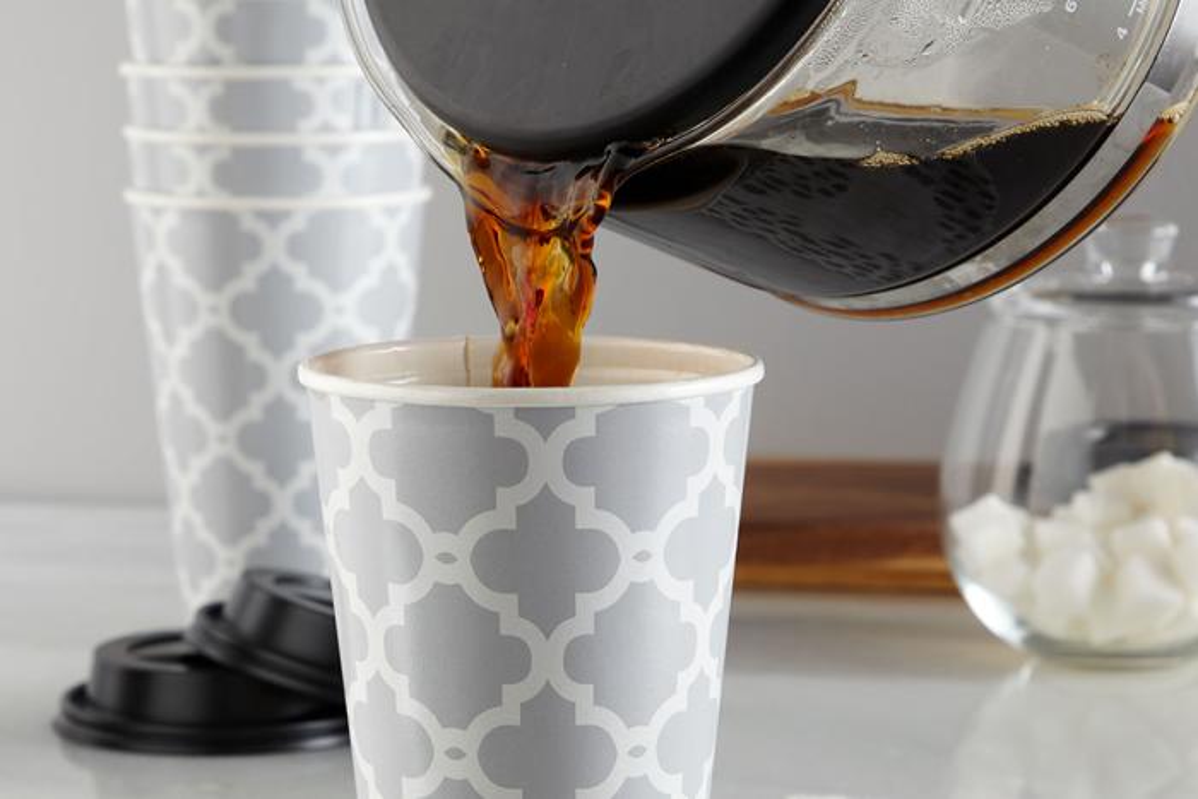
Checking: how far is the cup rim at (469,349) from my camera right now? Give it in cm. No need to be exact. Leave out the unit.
60
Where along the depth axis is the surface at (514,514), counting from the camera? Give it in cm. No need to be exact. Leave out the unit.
55
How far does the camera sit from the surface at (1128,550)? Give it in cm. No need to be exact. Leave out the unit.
78
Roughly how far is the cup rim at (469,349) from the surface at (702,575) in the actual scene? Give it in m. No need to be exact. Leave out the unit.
0.07
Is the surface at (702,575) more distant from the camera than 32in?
nope
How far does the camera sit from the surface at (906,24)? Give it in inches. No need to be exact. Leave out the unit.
22
